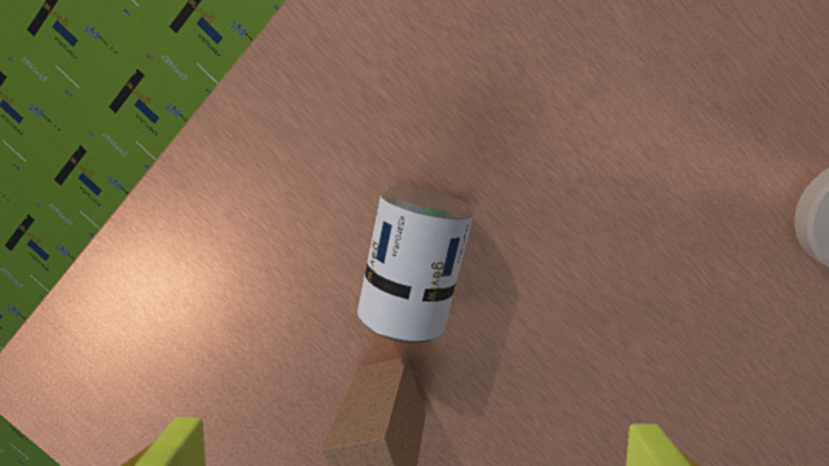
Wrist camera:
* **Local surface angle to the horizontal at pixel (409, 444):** 90 deg
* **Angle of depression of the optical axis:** 74 deg
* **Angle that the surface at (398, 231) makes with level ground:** 24 deg
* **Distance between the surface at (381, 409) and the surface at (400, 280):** 10.6 centimetres
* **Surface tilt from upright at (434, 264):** 62 deg
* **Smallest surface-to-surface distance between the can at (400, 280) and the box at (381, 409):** 4.8 centimetres
